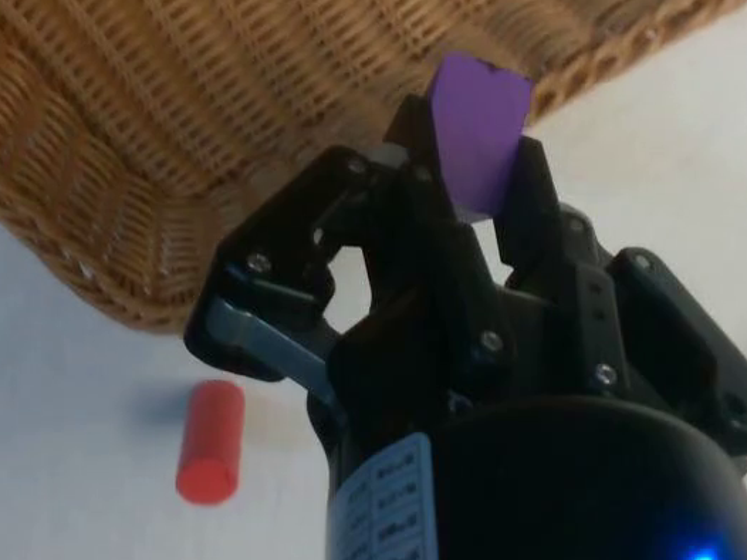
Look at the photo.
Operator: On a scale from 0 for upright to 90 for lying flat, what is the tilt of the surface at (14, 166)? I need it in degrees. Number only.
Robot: 20
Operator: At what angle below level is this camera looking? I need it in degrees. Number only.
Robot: 59
